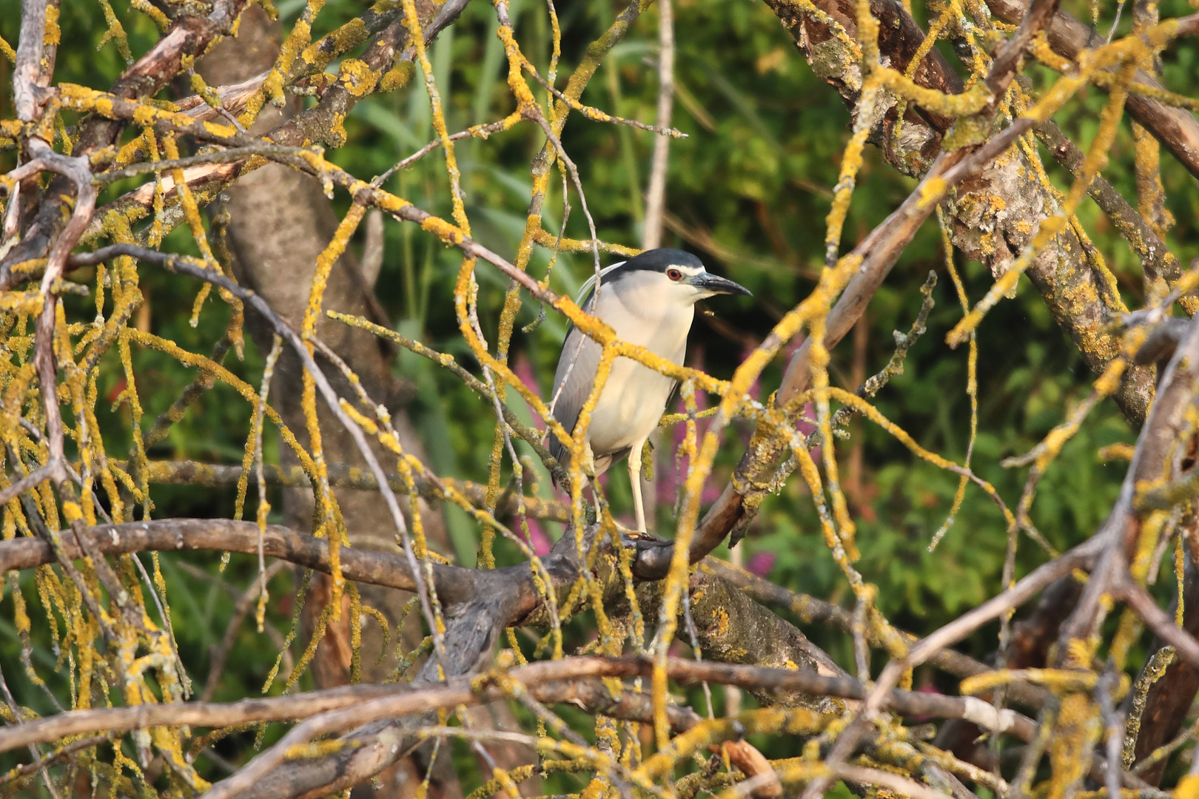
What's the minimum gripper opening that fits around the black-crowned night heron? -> ~0.18 m
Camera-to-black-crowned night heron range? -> ~2.55 m
